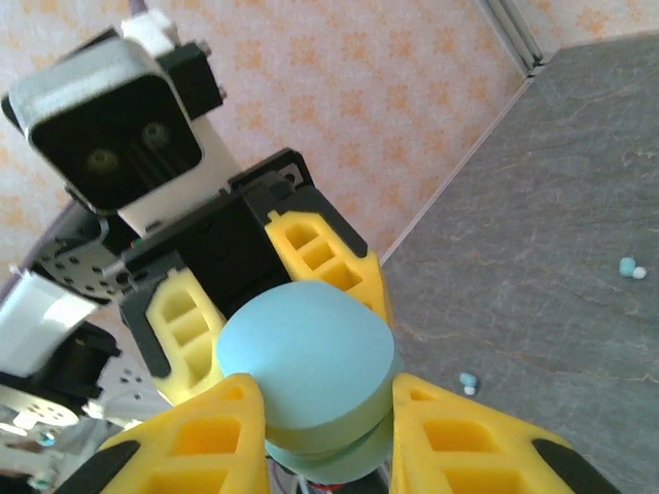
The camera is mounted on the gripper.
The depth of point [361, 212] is 32.0 inches.
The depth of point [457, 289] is 23.3 inches.
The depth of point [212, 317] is 5.1 inches.
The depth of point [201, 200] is 6.8 inches.
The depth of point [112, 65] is 4.5 inches.
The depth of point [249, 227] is 6.6 inches.
